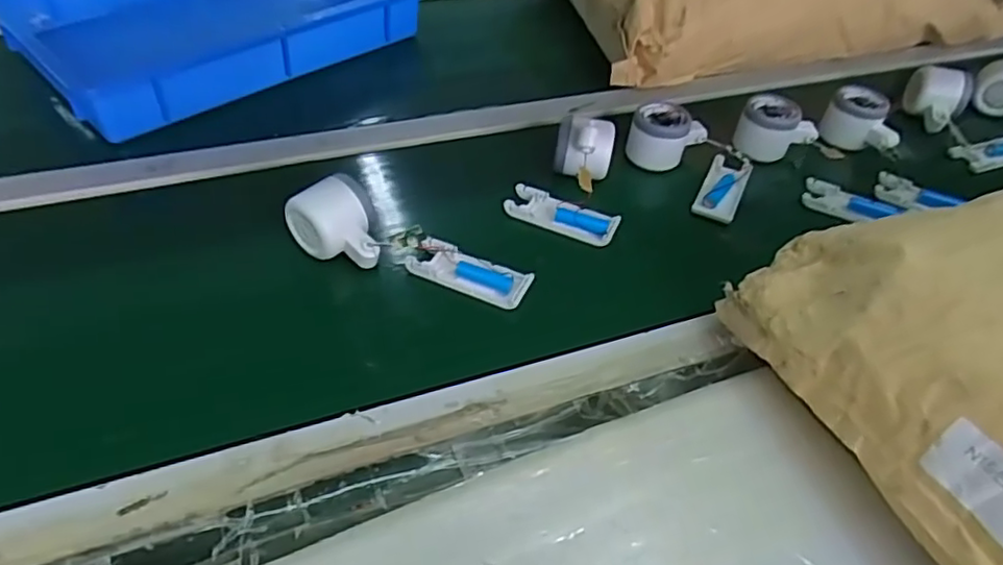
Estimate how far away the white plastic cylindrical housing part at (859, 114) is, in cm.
73.2
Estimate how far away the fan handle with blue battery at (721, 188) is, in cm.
66.0
